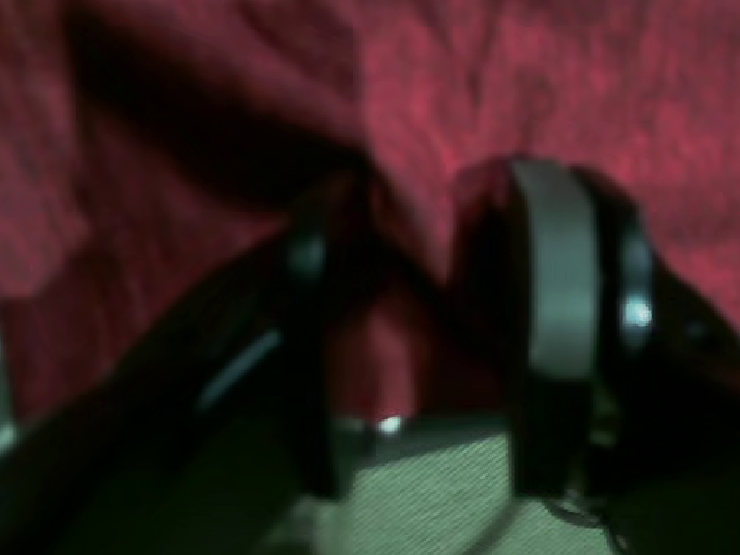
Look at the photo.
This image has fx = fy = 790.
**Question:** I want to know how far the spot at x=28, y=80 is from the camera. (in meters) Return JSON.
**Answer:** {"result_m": 0.119}

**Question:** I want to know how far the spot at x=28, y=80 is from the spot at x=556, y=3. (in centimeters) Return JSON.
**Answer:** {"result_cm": 8.0}

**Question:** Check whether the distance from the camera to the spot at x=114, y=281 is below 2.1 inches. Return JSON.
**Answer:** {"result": false}

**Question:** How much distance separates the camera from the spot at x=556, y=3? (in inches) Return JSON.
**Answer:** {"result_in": 4.9}

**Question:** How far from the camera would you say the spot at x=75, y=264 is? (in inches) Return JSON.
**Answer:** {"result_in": 4.9}

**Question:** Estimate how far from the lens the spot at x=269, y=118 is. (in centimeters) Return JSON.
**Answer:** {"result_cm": 11.8}

